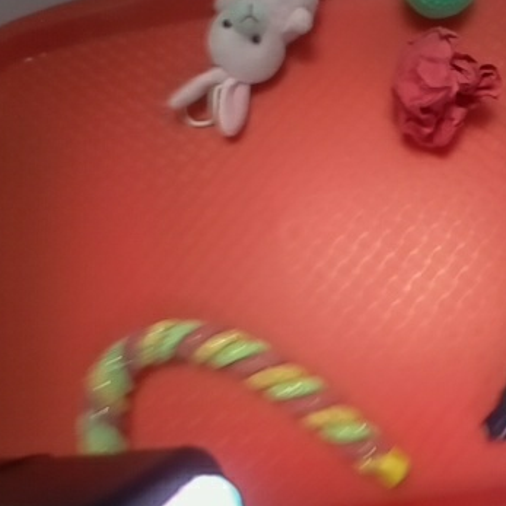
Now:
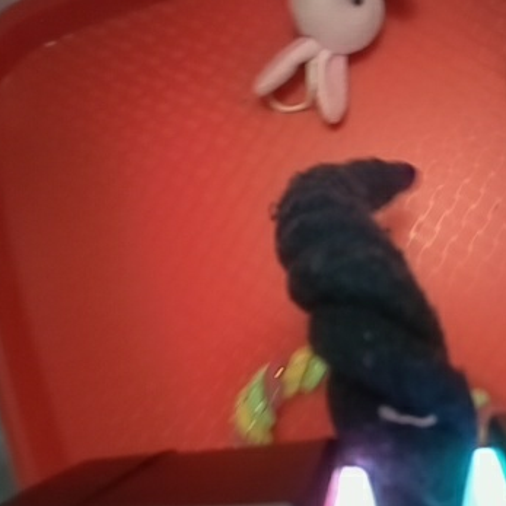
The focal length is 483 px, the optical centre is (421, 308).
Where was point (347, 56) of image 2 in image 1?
[251, 85]
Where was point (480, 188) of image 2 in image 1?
[350, 202]
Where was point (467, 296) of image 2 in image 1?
[325, 295]
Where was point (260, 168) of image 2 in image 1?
[166, 169]
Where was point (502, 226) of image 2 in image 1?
[365, 237]
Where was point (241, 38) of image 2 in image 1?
[173, 67]
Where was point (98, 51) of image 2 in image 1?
[62, 68]
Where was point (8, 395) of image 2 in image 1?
out of view
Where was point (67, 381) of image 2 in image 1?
out of view
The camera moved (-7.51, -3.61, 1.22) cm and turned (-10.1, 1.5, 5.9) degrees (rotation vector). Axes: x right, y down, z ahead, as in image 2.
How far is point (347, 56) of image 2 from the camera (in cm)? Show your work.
Match in image 1: (251, 85)
Lens distortion: too large to triangulate
Estimated depth ≈ 20.6 cm
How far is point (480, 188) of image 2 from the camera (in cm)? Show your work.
Match in image 1: (350, 202)
Lens distortion: small
Corrected for the turn = (350, 202) rotated by (10.1, -1.5, -5.9) degrees = (317, 117)
Parallax in x = 317 - 480 = -163 px
Pixels from centre = 317 - 421 = -104 px
Depth = (focal length * move right - pixels from centre * move ahead) / parallax = (483 * (-7.51) - (-104) * 1.22) / (-163) = (-3627.33 - (-126.88)) / (-163) = -3500.45 / (-163) = 21.5 cm
